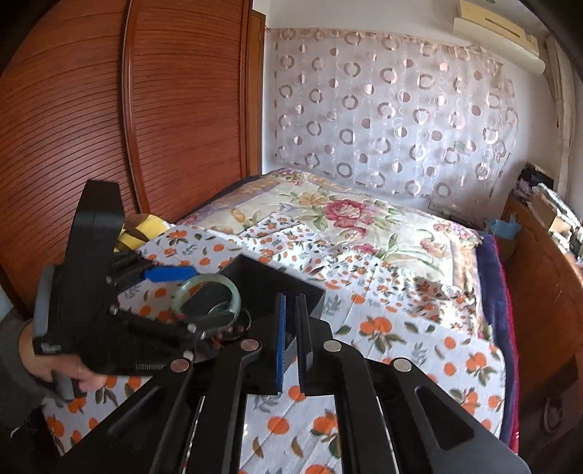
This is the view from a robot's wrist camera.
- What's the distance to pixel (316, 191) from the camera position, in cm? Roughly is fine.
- Maybe 127 cm.
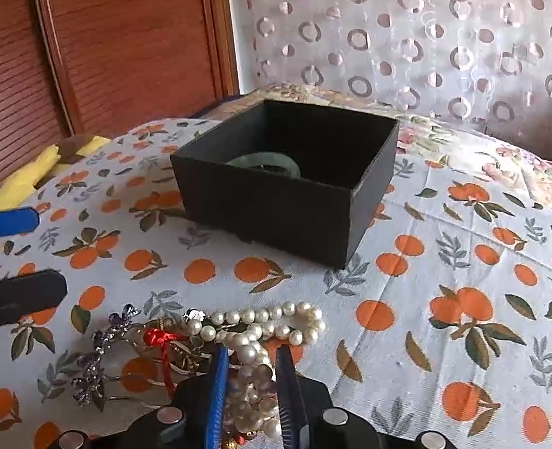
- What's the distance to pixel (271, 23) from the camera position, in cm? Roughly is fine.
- Maybe 191 cm.
